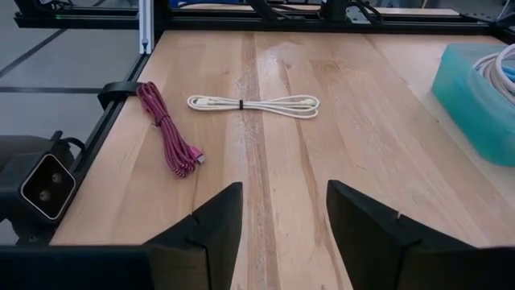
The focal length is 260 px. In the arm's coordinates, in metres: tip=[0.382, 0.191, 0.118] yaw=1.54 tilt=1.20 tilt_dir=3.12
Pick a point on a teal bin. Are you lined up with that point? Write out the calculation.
Teal bin: at (479, 109)
Going straight down, the gripper lands: below the picture
Offset right in the picture ≈ 0.250 m
Offset up in the picture ≈ 0.191 m
Picture right, in the arm's axes = (cos(yaw), sin(yaw)) = (cos(1.54), sin(1.54)) = (0.031, 1.000)
Picture up, in the arm's axes = (-sin(yaw), cos(yaw)) = (-1.000, 0.031)
Move = offset right * picture right + offset up * picture up = 0.250 * (0.031, 1.000) + 0.191 * (-1.000, 0.031) = (-0.183, 0.256) m
New position = tip + move = (0.382, 0.191) + (-0.183, 0.256) = (0.199, 0.447) m
Distance to move = sqrt((-0.183)^2 + 0.256^2) = 0.315 m
Lined up (within 0.02 m)? 0.315 >= 0.02, so no
